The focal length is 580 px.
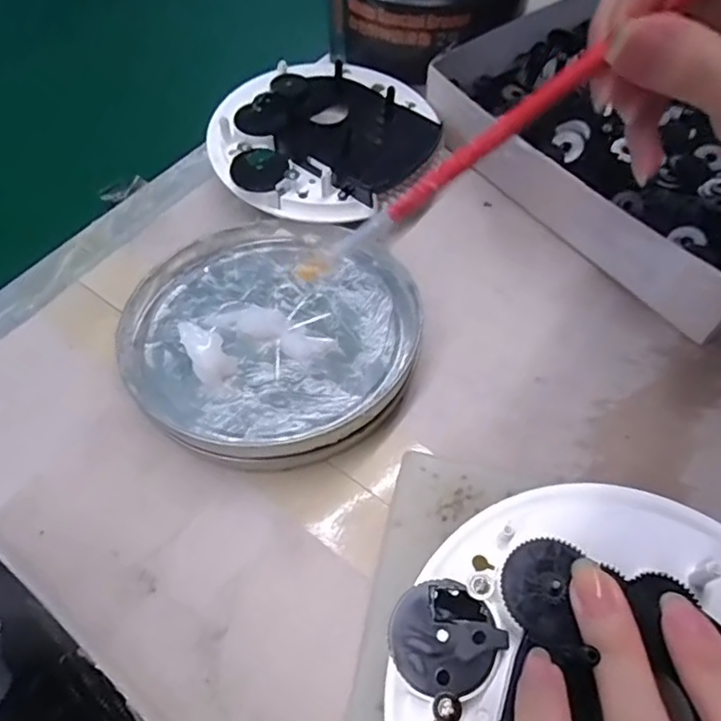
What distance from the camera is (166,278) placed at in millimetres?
282

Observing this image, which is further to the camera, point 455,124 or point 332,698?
point 455,124

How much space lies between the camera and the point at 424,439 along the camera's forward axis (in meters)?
0.242

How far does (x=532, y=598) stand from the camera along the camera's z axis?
158 millimetres

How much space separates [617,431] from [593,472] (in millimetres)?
23

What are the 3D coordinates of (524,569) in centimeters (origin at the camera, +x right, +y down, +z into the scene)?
(4.6, 5.9, 16.2)

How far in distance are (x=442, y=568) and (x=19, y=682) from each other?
13.4 centimetres

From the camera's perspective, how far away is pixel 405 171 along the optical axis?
284 mm

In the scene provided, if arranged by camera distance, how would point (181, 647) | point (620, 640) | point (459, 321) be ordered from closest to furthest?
point (620, 640) < point (181, 647) < point (459, 321)

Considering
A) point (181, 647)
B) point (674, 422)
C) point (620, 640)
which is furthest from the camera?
point (674, 422)

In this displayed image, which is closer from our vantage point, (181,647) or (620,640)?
(620,640)

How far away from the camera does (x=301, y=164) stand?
0.295 metres

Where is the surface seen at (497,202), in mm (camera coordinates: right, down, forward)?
(75, -86, 317)

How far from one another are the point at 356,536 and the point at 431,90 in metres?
0.249

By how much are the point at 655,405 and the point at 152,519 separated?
21.4cm

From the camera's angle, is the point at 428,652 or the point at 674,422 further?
the point at 674,422

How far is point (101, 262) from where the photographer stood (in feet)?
0.987

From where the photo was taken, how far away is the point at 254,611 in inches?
8.18

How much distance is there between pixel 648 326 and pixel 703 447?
0.204ft

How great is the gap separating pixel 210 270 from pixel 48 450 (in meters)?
0.109

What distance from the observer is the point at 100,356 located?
26.5cm

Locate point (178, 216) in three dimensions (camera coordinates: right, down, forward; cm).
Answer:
(-10.0, -7.9, 31.6)

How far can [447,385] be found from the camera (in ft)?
0.840
